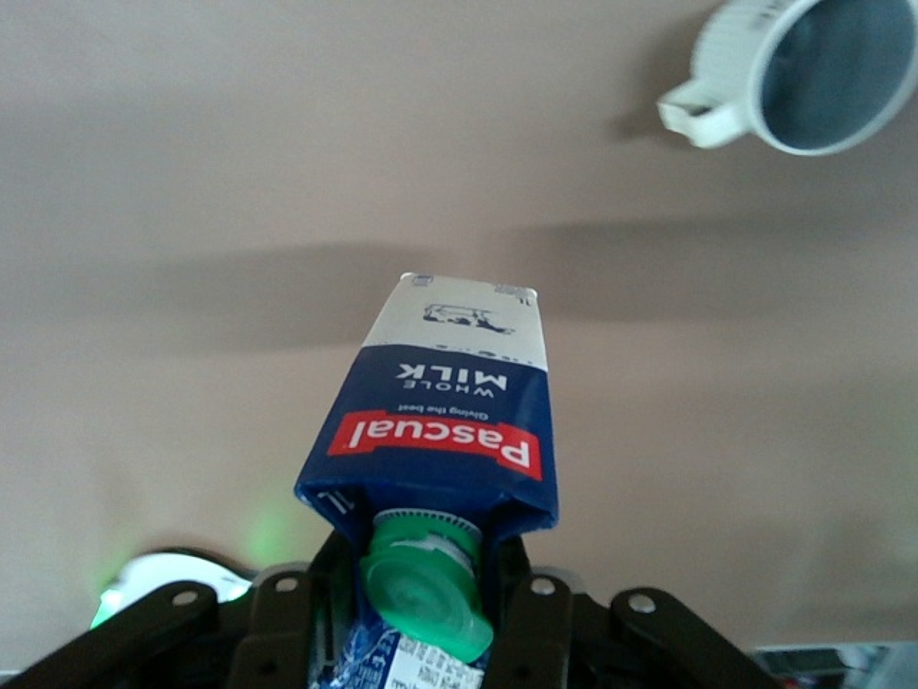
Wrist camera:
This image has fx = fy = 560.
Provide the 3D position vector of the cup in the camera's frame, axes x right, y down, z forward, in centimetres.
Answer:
[21.6, -17.1, 34.2]
